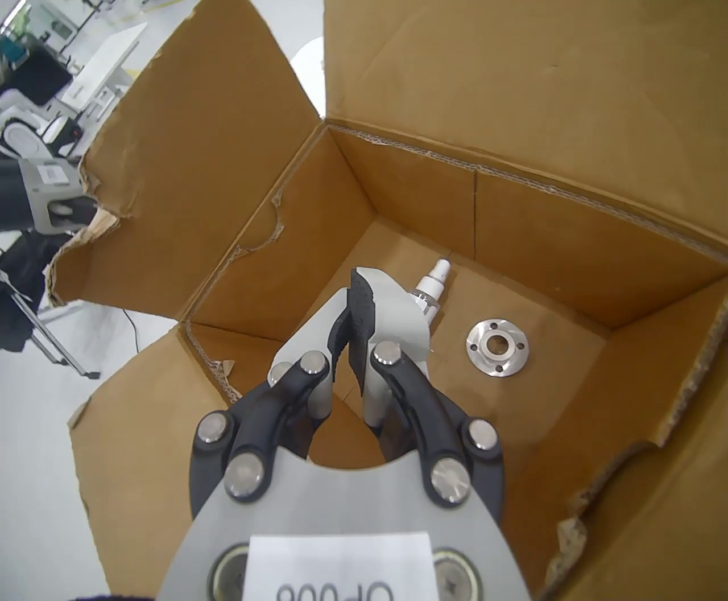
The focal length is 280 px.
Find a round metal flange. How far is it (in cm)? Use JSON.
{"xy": [496, 347], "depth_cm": 27.1}
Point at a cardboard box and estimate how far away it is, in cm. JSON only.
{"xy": [554, 151], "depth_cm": 14.0}
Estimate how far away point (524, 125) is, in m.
0.143
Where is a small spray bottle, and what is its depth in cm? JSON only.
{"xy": [430, 287], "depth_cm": 29.1}
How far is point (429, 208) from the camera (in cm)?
26.4
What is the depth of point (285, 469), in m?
0.061
